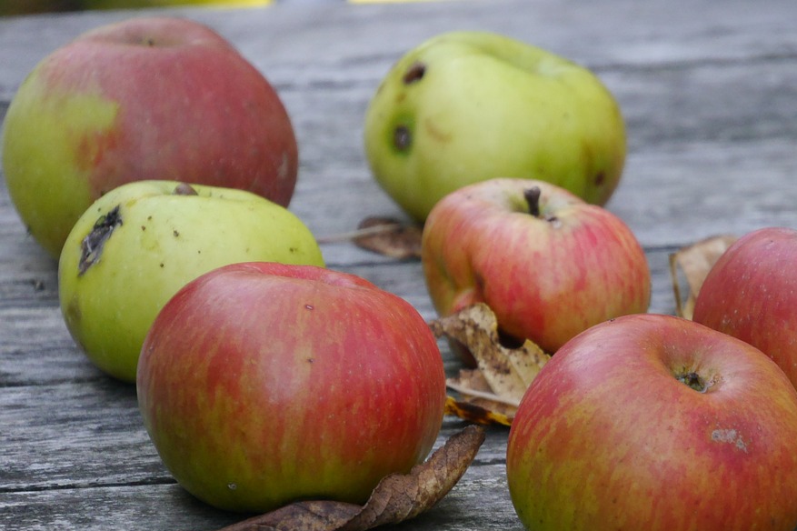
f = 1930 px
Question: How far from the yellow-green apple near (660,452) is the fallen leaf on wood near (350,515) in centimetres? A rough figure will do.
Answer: 8 centimetres.

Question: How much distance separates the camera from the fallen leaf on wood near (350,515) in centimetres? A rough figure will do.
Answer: 44 centimetres.

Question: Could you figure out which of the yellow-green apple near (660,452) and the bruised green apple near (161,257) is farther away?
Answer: The bruised green apple.

